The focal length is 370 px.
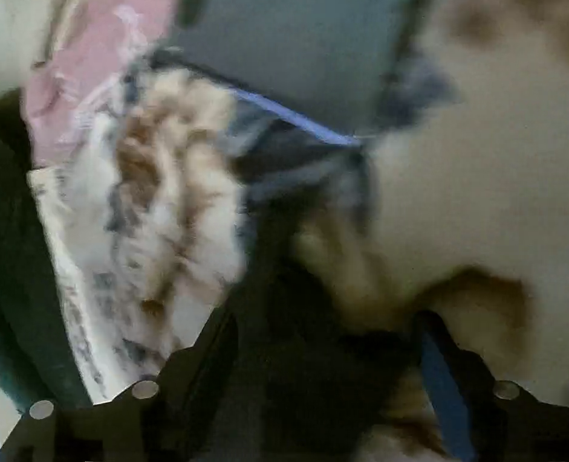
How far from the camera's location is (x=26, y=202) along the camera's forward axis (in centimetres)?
41.3

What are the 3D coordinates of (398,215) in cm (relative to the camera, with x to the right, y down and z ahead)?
(4.2, -0.6, 13.1)

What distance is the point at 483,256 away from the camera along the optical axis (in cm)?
11.3

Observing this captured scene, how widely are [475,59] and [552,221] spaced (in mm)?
61

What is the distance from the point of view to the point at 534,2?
0.279 ft

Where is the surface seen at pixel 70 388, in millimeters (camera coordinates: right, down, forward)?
(-363, 262, 500)

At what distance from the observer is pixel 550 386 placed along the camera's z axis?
9.7 cm

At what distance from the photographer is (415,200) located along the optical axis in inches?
4.99

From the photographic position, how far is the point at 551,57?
0.086 metres

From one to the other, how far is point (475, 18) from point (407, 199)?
0.238 ft

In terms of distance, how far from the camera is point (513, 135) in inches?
3.97

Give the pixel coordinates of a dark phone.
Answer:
[300, 22]

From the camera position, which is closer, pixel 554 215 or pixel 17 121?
pixel 554 215

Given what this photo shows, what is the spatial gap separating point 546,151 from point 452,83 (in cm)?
4.1

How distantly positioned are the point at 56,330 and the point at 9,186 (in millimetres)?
217

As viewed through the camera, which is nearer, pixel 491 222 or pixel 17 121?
pixel 491 222

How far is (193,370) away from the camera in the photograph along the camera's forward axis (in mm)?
78

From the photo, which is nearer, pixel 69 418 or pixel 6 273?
pixel 69 418
